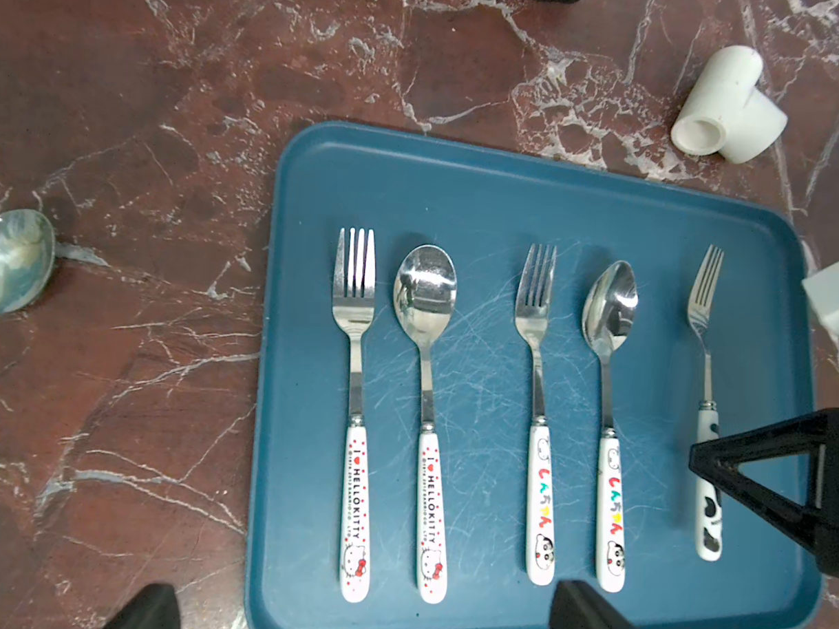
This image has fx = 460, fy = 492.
1. Moving the matching cow-patterned spoon near (5, 263) the least distance sideways to touch a side border, which border, right or left, would it touch?
left
2. After a horizontal flip of the picture, which one should I tell a viewer is the leftmost, the Hello Kitty fork near (354, 428) or the matching cow-patterned spoon near (5, 263)?
the Hello Kitty fork
3. Which statement about distance from the camera is true: the matching cow-patterned spoon near (5, 263) is nearer or the white pipe fitting near (726, 106) is nearer?
the matching cow-patterned spoon is nearer
